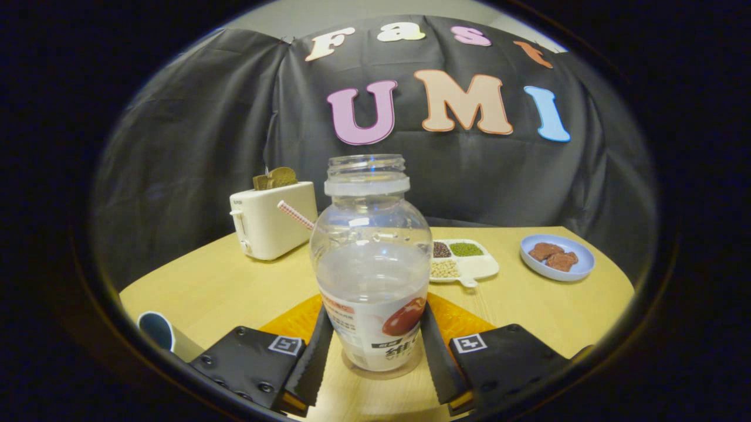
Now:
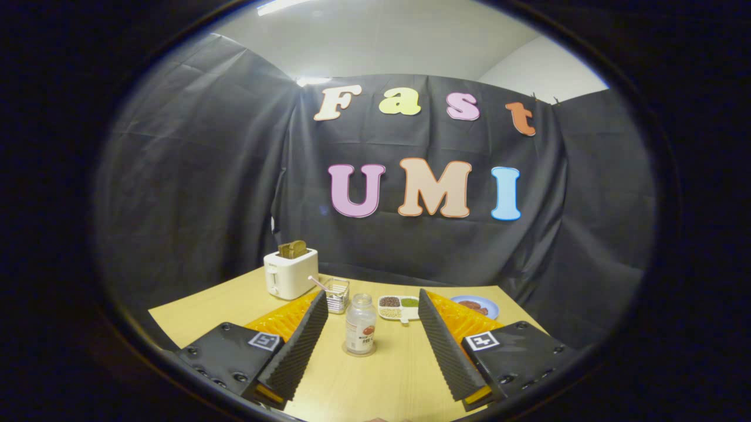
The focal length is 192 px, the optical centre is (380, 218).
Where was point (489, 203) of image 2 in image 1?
[532, 121]
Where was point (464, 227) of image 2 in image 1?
[511, 146]
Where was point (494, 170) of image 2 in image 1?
[526, 88]
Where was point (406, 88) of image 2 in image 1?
[404, 22]
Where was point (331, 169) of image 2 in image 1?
[330, 97]
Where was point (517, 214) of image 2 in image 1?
[567, 136]
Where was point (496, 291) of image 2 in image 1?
[568, 232]
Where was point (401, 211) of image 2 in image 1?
[427, 125]
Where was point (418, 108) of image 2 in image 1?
[422, 34]
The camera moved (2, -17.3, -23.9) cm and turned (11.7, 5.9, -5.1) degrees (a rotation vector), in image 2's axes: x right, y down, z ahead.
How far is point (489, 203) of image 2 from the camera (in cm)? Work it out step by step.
Same point in image 1: (532, 121)
Lens distortion: too large to triangulate
Depth ~ 78.5 cm
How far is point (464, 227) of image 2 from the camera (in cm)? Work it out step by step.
Same point in image 1: (511, 146)
Lens distortion: too large to triangulate
Depth ~ 81.4 cm
